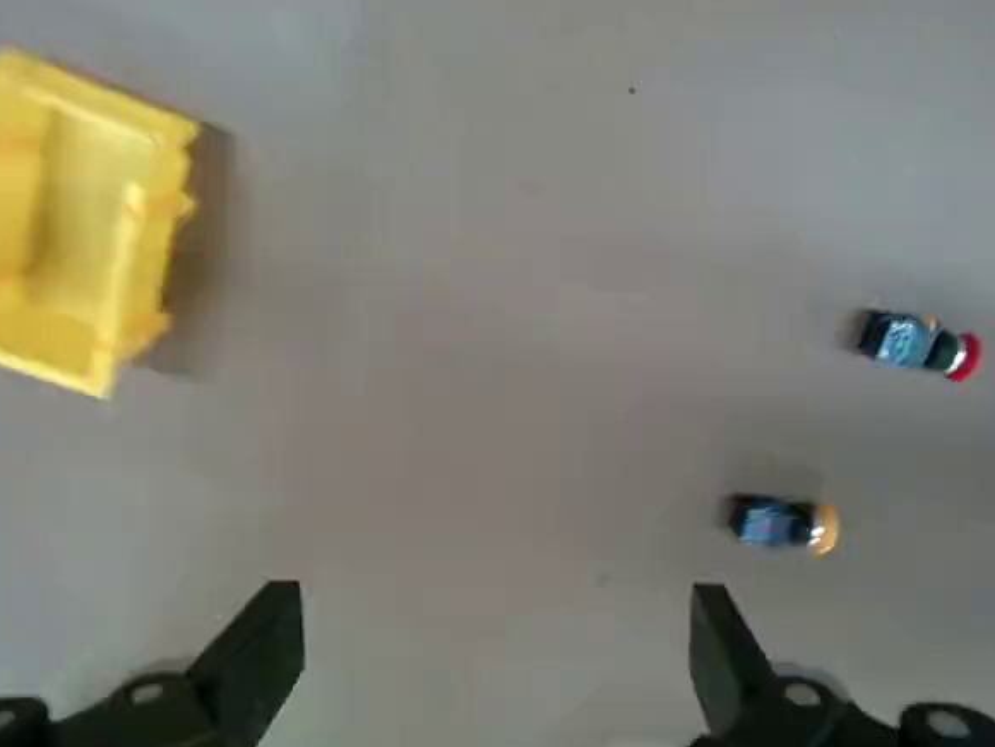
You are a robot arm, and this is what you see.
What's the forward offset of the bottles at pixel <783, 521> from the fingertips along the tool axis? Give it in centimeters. 38 centimeters or so.
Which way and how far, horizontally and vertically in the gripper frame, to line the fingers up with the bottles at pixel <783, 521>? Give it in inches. Shift 8 inches to the right and 5 inches down.
